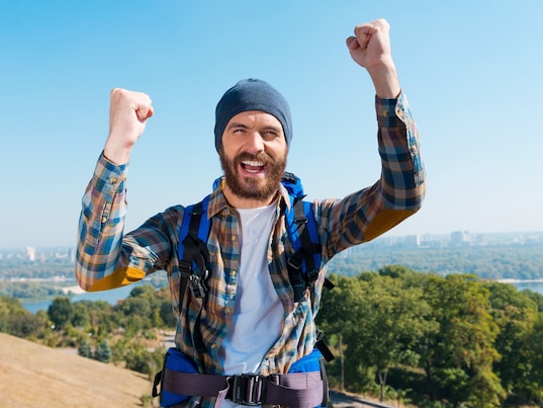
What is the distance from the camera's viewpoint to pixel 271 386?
5.77 ft

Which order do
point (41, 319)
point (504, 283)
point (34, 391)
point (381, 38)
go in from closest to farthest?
point (381, 38), point (34, 391), point (504, 283), point (41, 319)

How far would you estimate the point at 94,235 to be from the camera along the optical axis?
1603mm

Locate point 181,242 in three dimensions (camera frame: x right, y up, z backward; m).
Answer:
(-0.36, -0.15, -1.86)

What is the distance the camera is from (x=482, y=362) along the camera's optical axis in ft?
79.7

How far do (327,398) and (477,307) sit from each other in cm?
2737

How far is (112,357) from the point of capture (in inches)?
1457

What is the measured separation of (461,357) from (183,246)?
27125mm

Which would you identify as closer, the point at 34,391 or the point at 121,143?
the point at 121,143

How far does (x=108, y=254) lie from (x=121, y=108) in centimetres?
51

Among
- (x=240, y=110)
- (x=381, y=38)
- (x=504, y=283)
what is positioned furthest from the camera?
(x=504, y=283)

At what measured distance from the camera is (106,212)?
1.60 meters

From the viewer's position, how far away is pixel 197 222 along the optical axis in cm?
189

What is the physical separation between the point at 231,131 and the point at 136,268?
0.66m

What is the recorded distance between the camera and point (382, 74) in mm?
1574

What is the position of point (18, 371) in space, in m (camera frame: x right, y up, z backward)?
(-12.63, -8.34, -23.46)

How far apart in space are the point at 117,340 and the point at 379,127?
46273 mm

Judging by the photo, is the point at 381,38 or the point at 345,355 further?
the point at 345,355

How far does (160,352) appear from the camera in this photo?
3434cm

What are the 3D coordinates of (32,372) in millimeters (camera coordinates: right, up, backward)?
(-12356, -8696, -24291)

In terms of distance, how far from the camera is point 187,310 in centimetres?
185

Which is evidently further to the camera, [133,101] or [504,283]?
[504,283]

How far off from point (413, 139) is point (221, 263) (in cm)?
86
